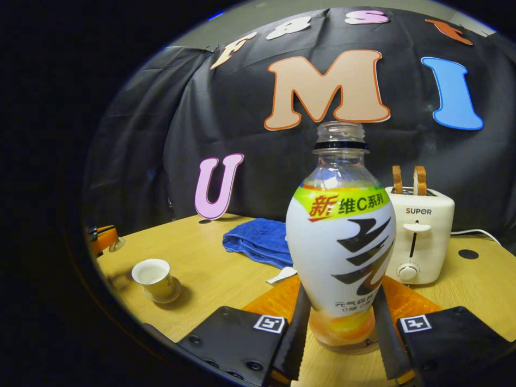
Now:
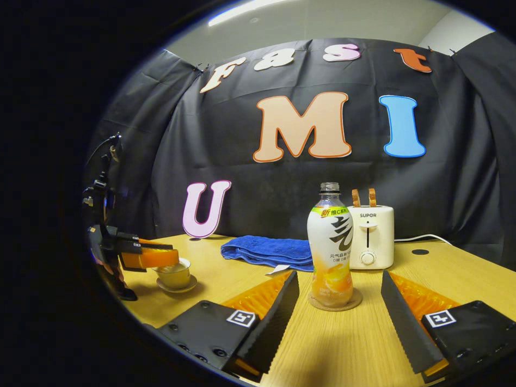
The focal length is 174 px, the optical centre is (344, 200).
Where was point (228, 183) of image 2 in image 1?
[240, 156]
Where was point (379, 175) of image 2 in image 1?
[426, 148]
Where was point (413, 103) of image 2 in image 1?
[462, 69]
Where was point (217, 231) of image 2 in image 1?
[229, 211]
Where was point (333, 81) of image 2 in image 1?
[361, 40]
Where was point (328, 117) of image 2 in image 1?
[358, 75]
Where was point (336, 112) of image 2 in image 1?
[367, 70]
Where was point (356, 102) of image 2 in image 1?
[393, 61]
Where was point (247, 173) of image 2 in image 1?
[260, 143]
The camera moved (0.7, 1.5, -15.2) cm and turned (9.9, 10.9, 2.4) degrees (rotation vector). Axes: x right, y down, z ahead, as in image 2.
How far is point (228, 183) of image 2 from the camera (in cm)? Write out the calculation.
Match in image 1: (240, 156)
Lens distortion: too large to triangulate
Depth ≈ 69.8 cm
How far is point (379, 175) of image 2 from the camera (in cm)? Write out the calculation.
Match in image 1: (426, 148)
Lens distortion: too large to triangulate
Depth ≈ 66.9 cm
